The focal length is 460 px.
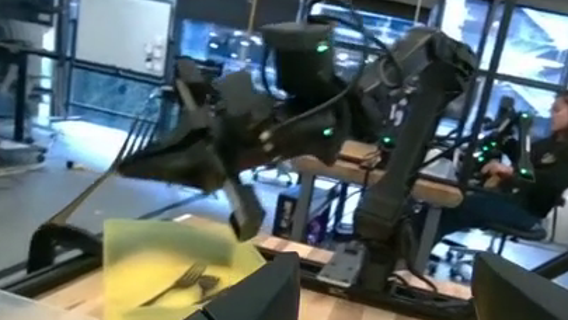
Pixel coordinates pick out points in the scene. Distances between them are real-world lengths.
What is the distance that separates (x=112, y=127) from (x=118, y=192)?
5.709 ft

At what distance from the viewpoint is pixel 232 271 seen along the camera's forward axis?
67.2cm

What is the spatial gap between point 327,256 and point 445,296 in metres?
0.219

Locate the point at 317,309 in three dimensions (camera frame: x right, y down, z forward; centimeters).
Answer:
(4.7, 20.5, 61.1)

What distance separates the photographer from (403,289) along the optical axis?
666mm

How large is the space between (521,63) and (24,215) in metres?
4.282

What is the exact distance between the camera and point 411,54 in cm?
56.9

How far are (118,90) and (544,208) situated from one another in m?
4.414

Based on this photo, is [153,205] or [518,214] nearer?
[518,214]

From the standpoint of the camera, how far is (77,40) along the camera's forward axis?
5.274m

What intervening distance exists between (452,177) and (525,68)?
2.815 metres

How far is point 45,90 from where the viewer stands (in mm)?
5251

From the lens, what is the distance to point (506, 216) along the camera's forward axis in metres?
2.157

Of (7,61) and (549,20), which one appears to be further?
(549,20)

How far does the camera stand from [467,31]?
4285 millimetres

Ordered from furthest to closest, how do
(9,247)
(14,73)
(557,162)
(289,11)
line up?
1. (289,11)
2. (14,73)
3. (9,247)
4. (557,162)

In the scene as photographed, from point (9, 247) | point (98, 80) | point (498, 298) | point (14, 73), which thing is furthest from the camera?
point (98, 80)

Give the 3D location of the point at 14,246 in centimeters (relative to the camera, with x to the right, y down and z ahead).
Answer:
(-139.7, 45.9, 254.9)

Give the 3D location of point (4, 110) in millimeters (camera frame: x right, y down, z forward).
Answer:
(-2275, -397, 4108)

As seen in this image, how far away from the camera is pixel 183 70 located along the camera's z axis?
461 mm

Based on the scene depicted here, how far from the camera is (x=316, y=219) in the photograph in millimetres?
2574

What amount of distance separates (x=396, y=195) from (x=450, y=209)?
5.668 ft
